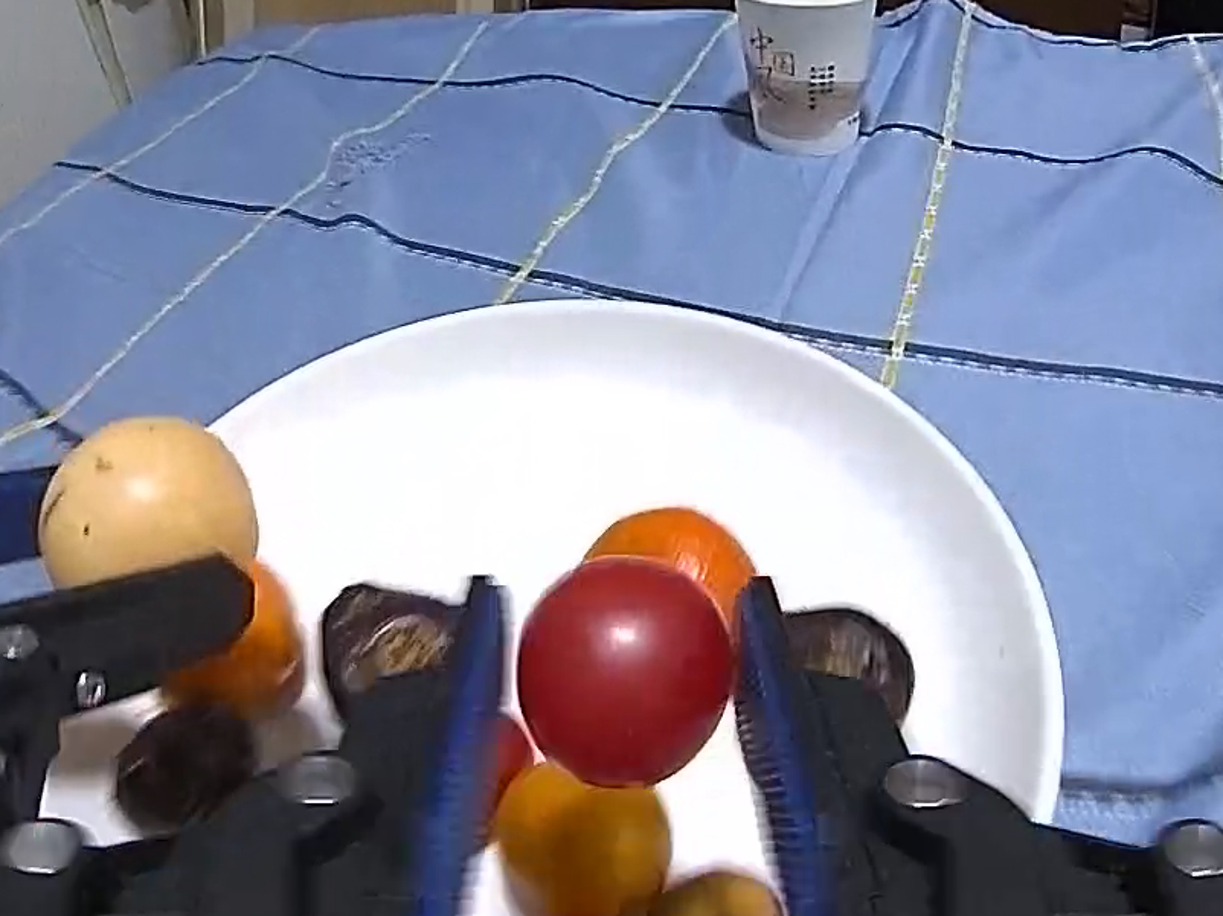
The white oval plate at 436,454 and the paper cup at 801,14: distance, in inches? 9.9 in.
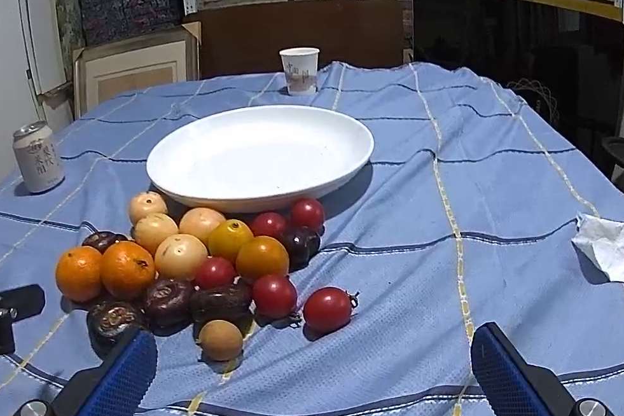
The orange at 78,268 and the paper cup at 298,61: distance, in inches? 21.2 in.
